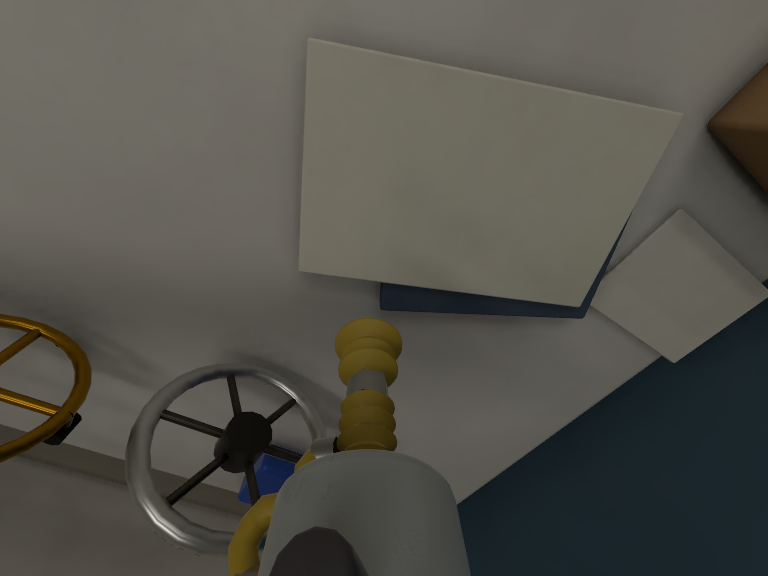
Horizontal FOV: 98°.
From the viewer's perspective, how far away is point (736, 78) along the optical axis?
0.329 metres

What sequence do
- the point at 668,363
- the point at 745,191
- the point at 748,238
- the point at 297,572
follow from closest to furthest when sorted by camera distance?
the point at 297,572
the point at 745,191
the point at 748,238
the point at 668,363

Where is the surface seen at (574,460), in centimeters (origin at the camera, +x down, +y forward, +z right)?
(31.7, 61.2, 35.0)

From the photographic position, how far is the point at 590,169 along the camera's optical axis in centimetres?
33.3

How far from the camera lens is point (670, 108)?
34.0 centimetres

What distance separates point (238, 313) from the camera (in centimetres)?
44.9

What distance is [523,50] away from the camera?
31.2cm

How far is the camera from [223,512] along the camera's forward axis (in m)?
2.059

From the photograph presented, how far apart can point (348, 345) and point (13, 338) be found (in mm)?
608

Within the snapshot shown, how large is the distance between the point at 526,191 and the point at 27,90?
49.2 cm

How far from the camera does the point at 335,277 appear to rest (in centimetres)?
42.6

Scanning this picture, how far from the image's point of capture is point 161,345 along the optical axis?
473 mm

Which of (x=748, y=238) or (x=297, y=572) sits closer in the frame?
(x=297, y=572)

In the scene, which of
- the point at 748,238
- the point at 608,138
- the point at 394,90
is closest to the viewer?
the point at 394,90

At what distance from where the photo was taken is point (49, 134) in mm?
335

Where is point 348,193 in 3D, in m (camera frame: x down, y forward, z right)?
(-0.096, 0.338, -0.036)

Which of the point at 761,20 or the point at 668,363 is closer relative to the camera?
the point at 761,20

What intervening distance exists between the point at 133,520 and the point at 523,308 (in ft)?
7.869

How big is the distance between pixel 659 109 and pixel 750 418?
0.434 m

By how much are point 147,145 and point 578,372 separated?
0.643m

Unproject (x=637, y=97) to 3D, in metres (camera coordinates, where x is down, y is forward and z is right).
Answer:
(-0.191, 0.334, 0.254)

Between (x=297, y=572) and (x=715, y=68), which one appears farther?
(x=715, y=68)

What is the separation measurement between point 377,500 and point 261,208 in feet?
1.220
